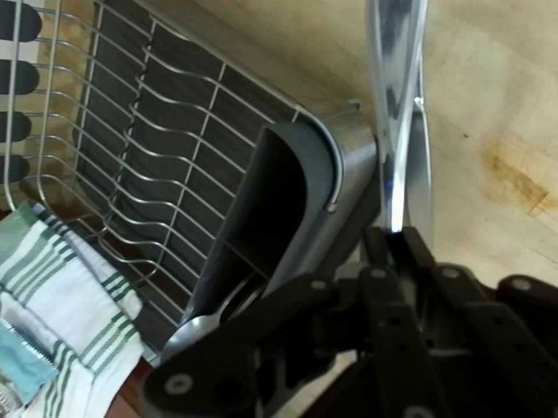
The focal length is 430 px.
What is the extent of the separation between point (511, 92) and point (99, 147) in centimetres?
44.0

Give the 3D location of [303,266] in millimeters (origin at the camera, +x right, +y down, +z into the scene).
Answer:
(19, 44, 324)

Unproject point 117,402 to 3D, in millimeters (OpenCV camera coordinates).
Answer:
(-151, 182, 412)

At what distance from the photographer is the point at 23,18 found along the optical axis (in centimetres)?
44.7

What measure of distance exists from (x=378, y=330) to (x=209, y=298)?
0.284m

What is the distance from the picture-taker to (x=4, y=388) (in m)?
0.466

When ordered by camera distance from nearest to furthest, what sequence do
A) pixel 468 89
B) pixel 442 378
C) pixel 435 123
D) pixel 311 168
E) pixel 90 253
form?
pixel 442 378, pixel 311 168, pixel 468 89, pixel 435 123, pixel 90 253

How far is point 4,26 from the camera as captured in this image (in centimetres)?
44.4

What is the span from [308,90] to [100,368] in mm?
352

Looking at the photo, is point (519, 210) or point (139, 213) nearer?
point (519, 210)

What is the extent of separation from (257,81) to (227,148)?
0.434 ft

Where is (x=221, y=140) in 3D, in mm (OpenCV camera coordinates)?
(-55, -68, 423)

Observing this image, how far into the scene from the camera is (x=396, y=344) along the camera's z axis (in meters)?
0.088

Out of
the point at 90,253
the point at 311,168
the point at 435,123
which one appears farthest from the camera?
the point at 90,253

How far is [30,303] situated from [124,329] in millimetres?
111

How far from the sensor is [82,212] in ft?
1.870

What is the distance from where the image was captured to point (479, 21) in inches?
12.42

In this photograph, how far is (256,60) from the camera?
0.323m

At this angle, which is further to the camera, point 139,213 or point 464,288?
point 139,213

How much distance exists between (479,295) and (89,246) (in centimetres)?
48.0

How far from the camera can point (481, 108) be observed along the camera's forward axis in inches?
13.05

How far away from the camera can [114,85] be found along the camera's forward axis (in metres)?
0.479

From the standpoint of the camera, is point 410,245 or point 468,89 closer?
point 410,245
